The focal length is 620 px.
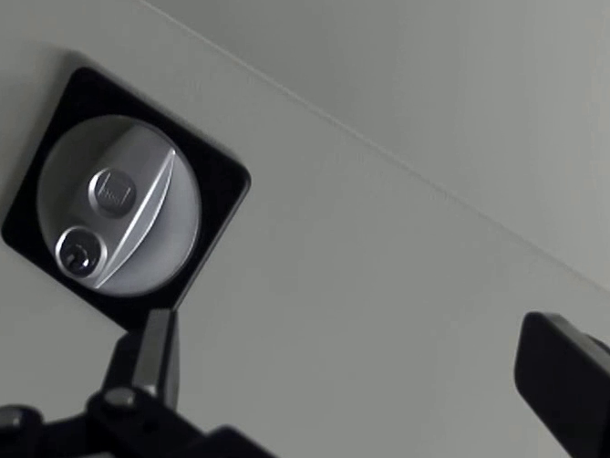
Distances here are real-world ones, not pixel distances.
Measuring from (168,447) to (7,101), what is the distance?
204mm

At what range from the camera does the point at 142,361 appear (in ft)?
0.42

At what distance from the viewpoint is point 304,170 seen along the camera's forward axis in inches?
9.57

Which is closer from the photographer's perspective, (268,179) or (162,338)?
(162,338)

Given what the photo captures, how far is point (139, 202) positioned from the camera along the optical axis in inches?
9.12

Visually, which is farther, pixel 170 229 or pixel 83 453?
pixel 170 229

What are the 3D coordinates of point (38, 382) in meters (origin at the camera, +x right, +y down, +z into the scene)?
(-0.116, 0.067, 0.258)

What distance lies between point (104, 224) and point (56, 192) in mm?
29

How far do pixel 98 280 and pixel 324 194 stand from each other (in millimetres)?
95

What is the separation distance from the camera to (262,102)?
0.24 m

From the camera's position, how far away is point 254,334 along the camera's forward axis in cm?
25.0

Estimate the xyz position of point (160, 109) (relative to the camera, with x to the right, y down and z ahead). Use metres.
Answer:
(-0.056, -0.046, 0.239)

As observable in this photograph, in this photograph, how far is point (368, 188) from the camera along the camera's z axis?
243 mm

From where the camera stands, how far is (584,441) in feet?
0.45

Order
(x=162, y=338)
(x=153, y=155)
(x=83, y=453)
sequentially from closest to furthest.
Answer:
1. (x=83, y=453)
2. (x=162, y=338)
3. (x=153, y=155)

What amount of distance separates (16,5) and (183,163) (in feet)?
0.32

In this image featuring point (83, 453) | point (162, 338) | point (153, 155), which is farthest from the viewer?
point (153, 155)

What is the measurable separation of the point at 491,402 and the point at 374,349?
1.91 inches

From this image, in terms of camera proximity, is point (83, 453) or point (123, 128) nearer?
point (83, 453)

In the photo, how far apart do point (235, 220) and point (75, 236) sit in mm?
63

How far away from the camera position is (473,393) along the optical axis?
9.83 inches

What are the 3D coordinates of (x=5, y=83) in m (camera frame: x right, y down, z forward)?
(-0.124, -0.061, 0.248)

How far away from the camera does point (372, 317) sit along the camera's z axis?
0.813 ft
